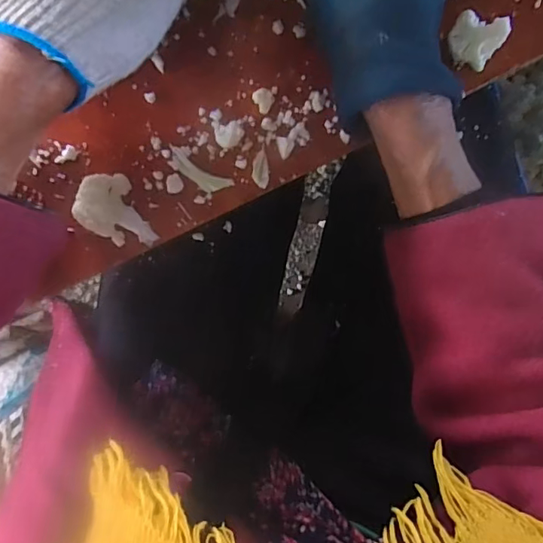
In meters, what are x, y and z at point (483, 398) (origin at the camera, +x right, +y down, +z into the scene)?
(0.118, 0.070, 0.273)

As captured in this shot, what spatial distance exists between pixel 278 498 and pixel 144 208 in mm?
200

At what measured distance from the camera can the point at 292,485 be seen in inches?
12.39

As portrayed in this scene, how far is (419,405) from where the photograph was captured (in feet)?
0.992

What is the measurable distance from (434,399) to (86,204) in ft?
0.769

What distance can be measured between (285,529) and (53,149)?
0.274 m

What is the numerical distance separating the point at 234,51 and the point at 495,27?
149 millimetres

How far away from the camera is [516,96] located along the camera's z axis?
1.691ft

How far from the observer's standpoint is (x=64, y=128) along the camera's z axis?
0.308 metres

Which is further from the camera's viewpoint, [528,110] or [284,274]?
[528,110]

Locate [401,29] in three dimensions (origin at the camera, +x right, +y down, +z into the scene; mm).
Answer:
(63, -118, 249)

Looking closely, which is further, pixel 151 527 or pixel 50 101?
pixel 50 101

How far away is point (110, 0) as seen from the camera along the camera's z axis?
0.219m

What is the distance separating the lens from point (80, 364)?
341mm

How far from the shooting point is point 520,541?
0.643 feet

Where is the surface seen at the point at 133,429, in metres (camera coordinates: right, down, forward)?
(-0.086, 0.099, 0.311)

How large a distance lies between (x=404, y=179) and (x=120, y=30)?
0.159 meters

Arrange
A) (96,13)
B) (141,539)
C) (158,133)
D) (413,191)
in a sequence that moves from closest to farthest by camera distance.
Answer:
(141,539) → (96,13) → (413,191) → (158,133)

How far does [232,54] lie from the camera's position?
30.4 cm

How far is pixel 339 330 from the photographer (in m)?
0.402

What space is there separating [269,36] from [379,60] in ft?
0.270

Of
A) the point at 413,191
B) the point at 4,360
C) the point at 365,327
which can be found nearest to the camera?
the point at 413,191

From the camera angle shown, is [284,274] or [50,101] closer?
[50,101]
